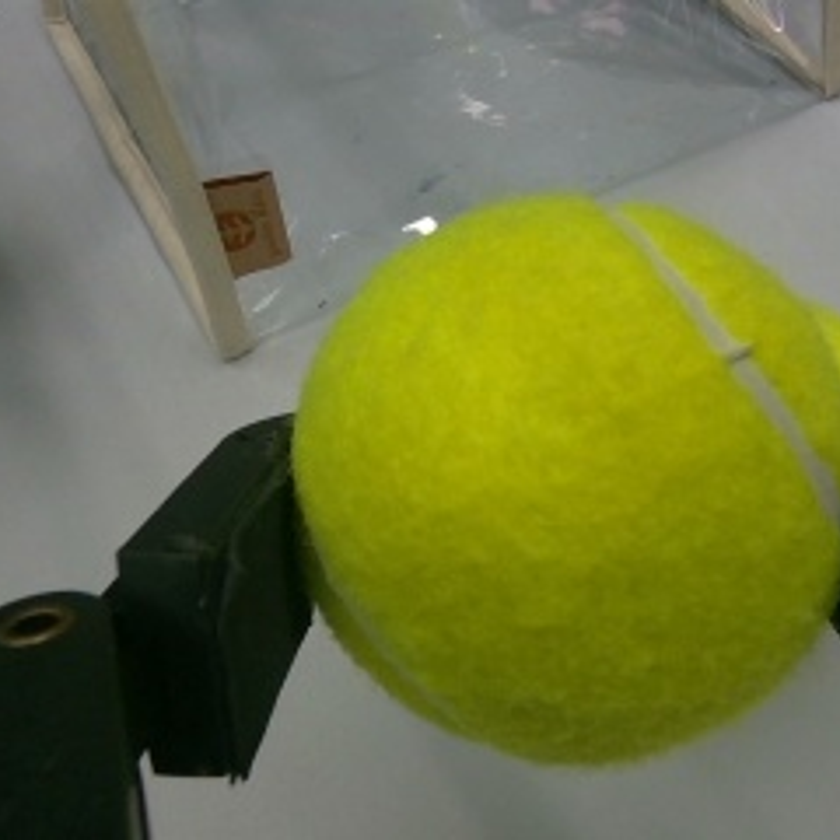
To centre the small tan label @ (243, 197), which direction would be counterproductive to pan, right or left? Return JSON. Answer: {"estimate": "right"}
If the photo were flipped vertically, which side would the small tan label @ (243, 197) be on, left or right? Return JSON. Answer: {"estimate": "left"}
